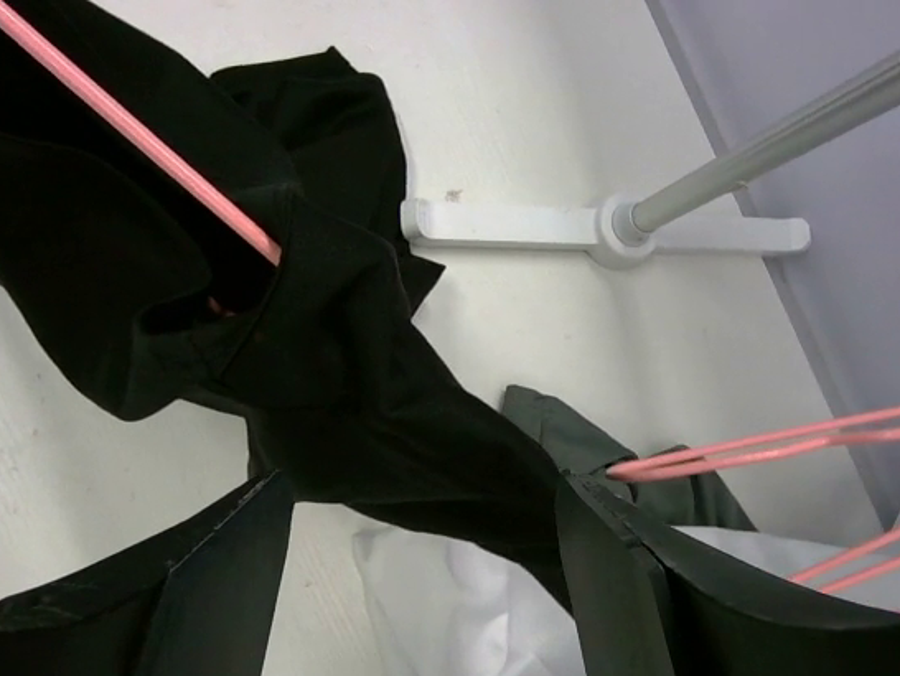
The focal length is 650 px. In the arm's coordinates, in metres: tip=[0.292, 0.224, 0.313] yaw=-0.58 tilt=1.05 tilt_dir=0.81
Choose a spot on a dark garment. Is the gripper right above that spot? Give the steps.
Dark garment: at (366, 386)
Going straight down, the gripper lands at: (395, 486)
Error right in the image ~ -0.013 m
Error up in the image ~ 0.023 m
Image right, in the arm's axes = (cos(yaw), sin(yaw)) = (cos(-0.58), sin(-0.58)) = (0.836, -0.548)
Image up, in the arm's axes = (-sin(yaw), cos(yaw)) = (0.548, 0.836)
Move = error right * image right + error up * image up = -0.013 * (0.836, -0.548) + 0.023 * (0.548, 0.836) = (0.002, 0.026) m
New position = tip + move = (0.292, 0.224) + (0.002, 0.026) = (0.294, 0.250) m
Length of the move = sqrt(0.002**2 + 0.026**2) = 0.026 m
Lined up (within 0.02 m)? 0.026 >= 0.02, so no
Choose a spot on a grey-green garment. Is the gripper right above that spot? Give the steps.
Grey-green garment: at (582, 449)
Going straight down, the gripper lands at: (395, 486)
Error right in the image ~ 0.203 m
Error up in the image ~ 0.034 m
Image right, in the arm's axes = (cos(yaw), sin(yaw)) = (cos(-0.58), sin(-0.58)) = (0.836, -0.548)
Image up, in the arm's axes = (-sin(yaw), cos(yaw)) = (0.548, 0.836)
Move = error right * image right + error up * image up = 0.203 * (0.836, -0.548) + 0.034 * (0.548, 0.836) = (0.188, -0.083) m
New position = tip + move = (0.292, 0.224) + (0.188, -0.083) = (0.480, 0.141) m
Length of the move = sqrt(0.188**2 + (-0.083)**2) = 0.206 m
Lined up (within 0.02 m)? 0.206 >= 0.02, so no
